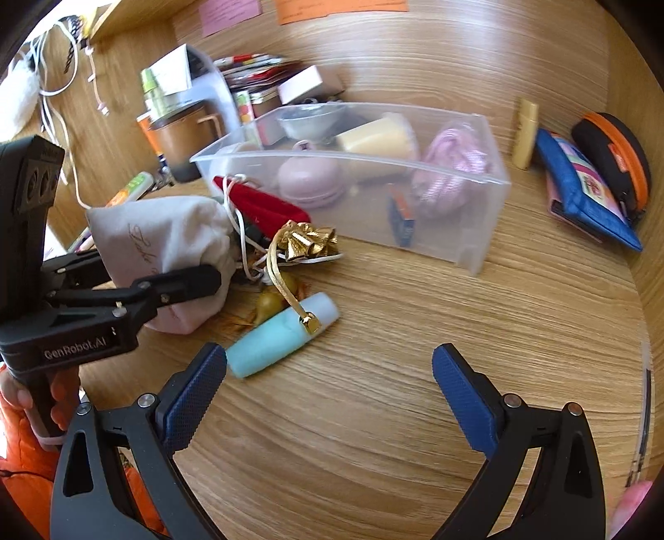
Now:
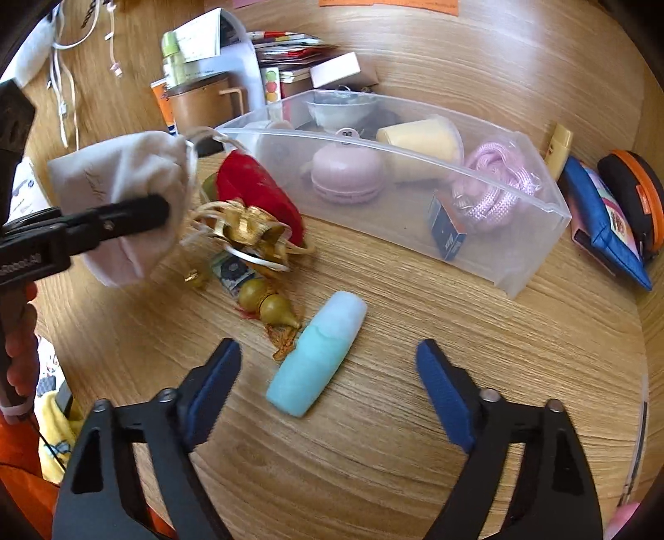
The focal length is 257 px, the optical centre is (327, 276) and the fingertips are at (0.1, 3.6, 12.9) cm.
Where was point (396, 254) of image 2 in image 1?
[356, 247]
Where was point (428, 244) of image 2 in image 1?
[385, 234]
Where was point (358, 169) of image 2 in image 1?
[315, 176]
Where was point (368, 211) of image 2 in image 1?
[331, 212]
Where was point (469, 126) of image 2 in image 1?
[425, 117]
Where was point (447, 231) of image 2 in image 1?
[398, 219]
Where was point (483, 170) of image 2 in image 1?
[440, 158]
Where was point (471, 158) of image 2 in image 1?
[431, 148]
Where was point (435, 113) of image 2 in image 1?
[392, 111]
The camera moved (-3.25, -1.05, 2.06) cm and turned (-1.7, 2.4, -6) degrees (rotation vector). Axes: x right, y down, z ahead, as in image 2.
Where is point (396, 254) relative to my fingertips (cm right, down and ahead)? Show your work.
Match in image 1: (356, 247)
Lens distortion: small
Corrected for the turn = (356, 247) rotated by (1.7, -2.4, 6) degrees = (349, 242)
Shift in x = 349 - 396 = -47 px
Pixels from centre = 349 - 327 = 22 px
Depth = (focal length * move right - pixels from centre * move ahead) / shift = (257 * (-3.25) - 22 * 2.06) / (-47) = (-835.25 - 45.32) / (-47) = -880.57 / (-47) = 18.7 cm
Right of the camera: about 5.2 cm
Down from the camera: about -1.7 cm
Offset = (right, down, depth) - fingertips = (5.2, -1.7, 18.7) - (0.1, 3.6, 12.9) = (5.1, -5.3, 5.8) cm
If I closed now, would that point be between the fingertips? no
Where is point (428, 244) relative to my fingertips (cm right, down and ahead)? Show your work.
Match in image 1: (385, 234)
Lens distortion: too large to triangulate
Estimated depth: about 16.3 cm
Right of the camera: about 6.8 cm
Down from the camera: about -2.2 cm
Offset = (right, down, depth) - fingertips = (6.8, -2.2, 16.3) - (0.1, 3.6, 12.9) = (6.7, -5.8, 3.4) cm
If I closed now, would that point be between the fingertips? no
